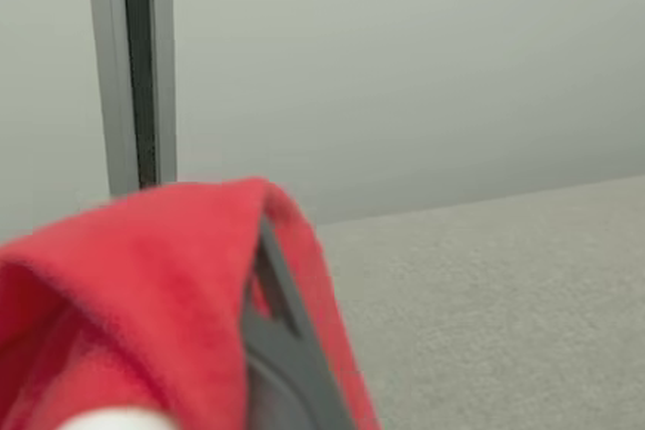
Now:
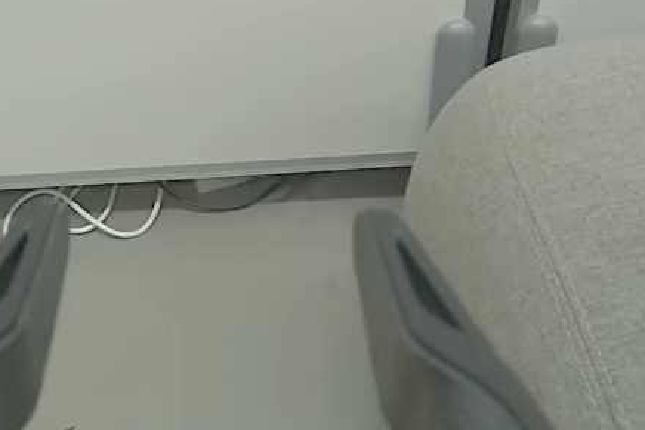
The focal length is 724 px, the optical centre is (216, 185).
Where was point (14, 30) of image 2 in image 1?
out of view
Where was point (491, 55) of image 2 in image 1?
hidden
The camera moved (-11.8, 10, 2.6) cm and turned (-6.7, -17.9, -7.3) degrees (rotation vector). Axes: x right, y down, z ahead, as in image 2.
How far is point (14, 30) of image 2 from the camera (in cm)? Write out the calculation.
In image 1: out of view, so can't triangulate
Depth by eye ≈ 74.4 cm
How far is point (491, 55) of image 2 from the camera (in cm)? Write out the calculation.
In image 1: hidden, so can't triangulate
Depth by eye ≈ 76.4 cm
